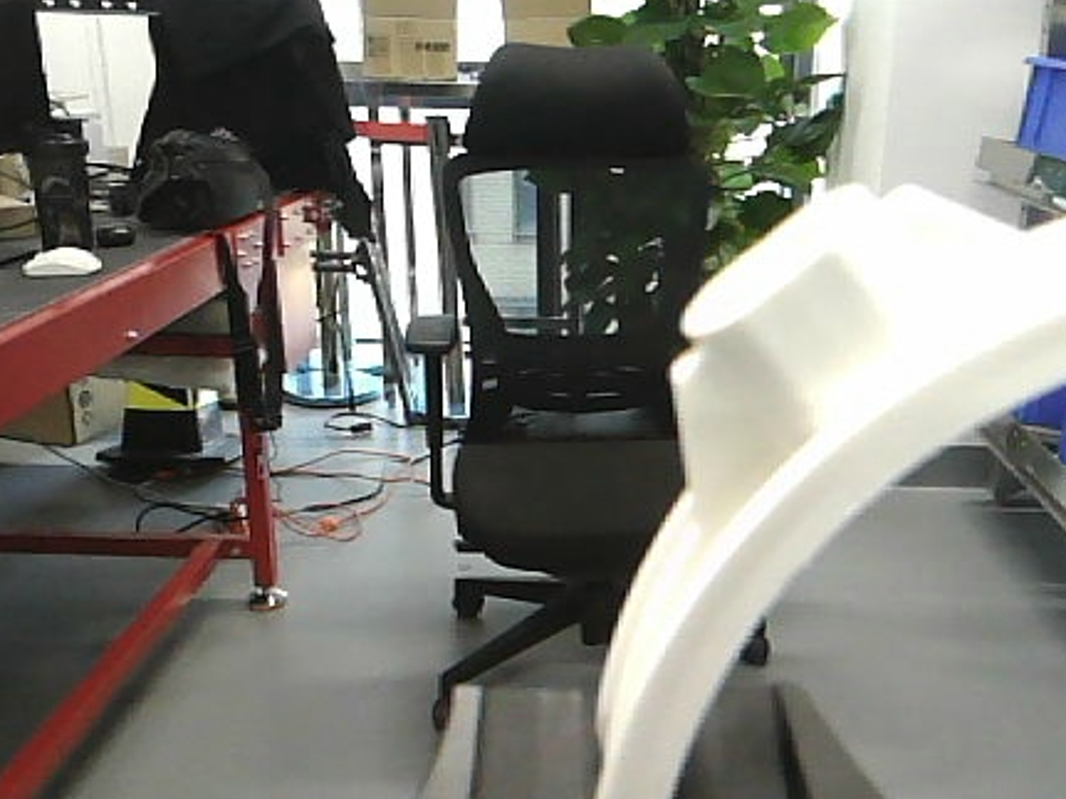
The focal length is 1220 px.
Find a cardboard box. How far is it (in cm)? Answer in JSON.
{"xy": [409, 1], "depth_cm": 307.7}
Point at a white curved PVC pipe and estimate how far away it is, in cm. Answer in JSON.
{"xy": [891, 320], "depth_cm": 8.5}
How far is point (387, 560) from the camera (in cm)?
257.2
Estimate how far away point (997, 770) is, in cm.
190.0
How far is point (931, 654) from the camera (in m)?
2.221
